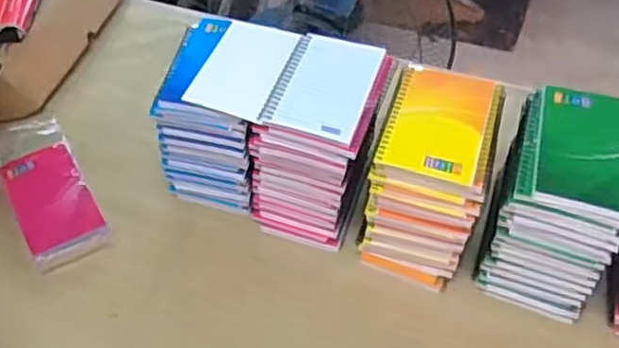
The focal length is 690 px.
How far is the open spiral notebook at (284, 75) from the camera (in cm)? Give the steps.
Edges: (206, 58), (369, 100)
True span ≈ 16.7 cm
Apparent span = √((369 − 206)² + (100 − 58)²) = 168 px
Depth = focal length × true span / apparent span = 690 × 16.7 / 168 = 68.6 cm
